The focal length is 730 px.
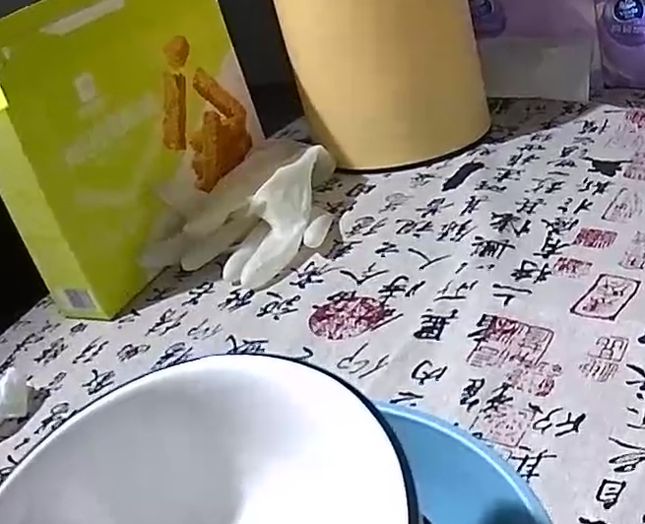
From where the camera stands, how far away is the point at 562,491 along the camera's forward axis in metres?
0.251

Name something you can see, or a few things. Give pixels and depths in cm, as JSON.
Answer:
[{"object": "blue bowl", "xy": [496, 521], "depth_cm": 15.7}]

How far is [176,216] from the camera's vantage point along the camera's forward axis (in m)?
0.506

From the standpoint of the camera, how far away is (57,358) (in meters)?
0.442

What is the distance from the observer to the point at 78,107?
0.435 metres

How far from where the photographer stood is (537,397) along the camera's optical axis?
298 millimetres

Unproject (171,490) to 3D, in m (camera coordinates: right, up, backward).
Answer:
(-0.038, -0.055, -0.171)

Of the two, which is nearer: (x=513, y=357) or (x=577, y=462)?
(x=577, y=462)

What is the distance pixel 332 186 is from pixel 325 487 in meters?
0.413

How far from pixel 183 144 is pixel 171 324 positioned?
0.480 feet

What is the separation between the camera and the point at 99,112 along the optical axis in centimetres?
45.1

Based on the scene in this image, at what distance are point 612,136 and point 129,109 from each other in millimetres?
347

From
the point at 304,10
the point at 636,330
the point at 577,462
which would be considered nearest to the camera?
the point at 577,462

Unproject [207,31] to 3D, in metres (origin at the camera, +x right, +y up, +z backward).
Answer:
(-0.088, 0.180, -0.539)

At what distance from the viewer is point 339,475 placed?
14.9 cm

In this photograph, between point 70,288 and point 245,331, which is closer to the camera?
point 245,331

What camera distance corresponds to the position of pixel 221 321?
42.0cm

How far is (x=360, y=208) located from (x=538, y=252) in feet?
0.470
